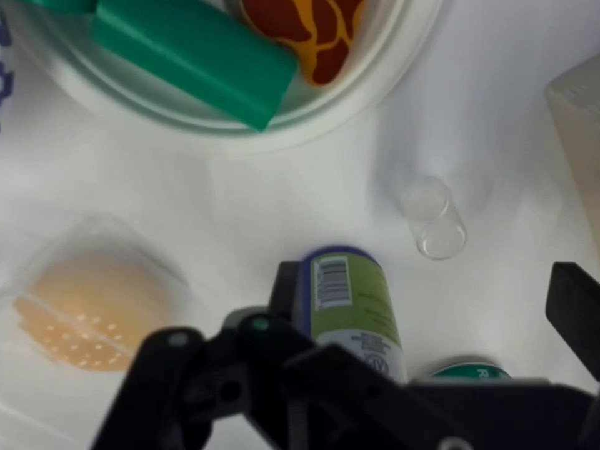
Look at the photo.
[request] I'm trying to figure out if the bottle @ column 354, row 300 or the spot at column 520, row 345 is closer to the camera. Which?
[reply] bottle @ column 354, row 300
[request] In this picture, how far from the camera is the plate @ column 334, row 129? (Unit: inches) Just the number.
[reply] 7.1
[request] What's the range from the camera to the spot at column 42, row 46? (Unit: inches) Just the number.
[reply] 6.0
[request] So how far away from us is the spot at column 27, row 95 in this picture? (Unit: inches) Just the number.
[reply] 7.2
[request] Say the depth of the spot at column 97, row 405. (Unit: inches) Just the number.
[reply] 11.4
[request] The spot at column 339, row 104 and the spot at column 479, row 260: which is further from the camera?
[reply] spot at column 479, row 260
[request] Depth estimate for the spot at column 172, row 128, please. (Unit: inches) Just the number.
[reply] 6.7
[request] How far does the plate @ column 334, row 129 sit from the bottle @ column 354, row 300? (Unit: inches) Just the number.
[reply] 2.8
